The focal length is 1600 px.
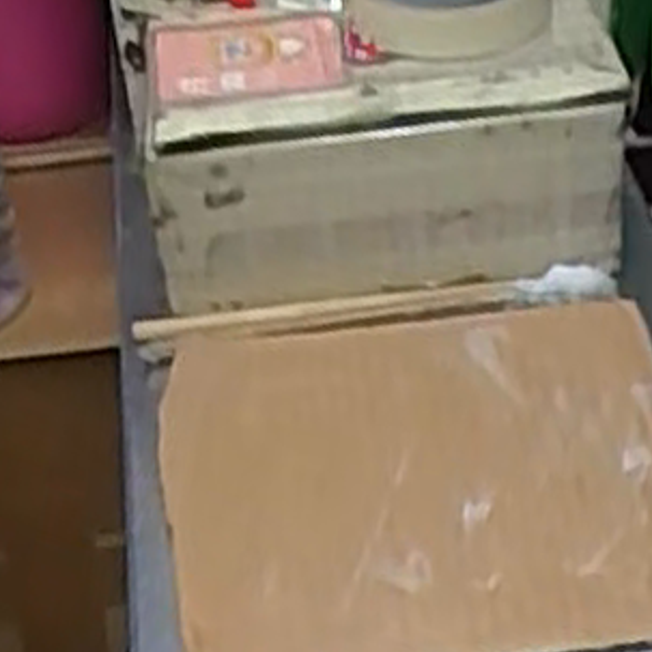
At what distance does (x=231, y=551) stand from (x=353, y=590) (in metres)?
0.047

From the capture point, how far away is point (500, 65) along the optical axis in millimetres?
638

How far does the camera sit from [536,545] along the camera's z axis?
0.543 m

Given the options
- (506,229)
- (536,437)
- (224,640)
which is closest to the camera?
(224,640)

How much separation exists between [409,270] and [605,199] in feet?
0.279

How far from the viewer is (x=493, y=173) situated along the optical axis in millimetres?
633

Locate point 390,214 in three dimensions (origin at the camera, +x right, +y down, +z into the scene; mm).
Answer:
(26, -45, 642)

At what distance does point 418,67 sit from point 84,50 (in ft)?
1.031

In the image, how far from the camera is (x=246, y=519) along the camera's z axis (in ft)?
1.863

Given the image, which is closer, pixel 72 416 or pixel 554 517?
pixel 554 517

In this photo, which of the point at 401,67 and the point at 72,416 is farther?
the point at 72,416

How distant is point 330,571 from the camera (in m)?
0.545

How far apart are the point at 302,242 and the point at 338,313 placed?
33 mm

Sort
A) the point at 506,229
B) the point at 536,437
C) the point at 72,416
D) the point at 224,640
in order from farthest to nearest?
the point at 72,416 → the point at 506,229 → the point at 536,437 → the point at 224,640

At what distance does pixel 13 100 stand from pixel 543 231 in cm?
40.9

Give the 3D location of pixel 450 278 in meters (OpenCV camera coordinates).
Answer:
(0.052, -0.019, 0.658)

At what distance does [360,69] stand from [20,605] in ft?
1.335

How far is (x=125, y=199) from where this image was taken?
781mm

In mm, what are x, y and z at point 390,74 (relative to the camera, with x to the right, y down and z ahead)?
(26, -100, 641)

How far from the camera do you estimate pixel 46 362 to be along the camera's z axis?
0.769 meters

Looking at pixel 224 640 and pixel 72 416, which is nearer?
pixel 224 640

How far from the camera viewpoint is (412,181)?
63.2cm

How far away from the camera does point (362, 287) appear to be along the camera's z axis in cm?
65.5
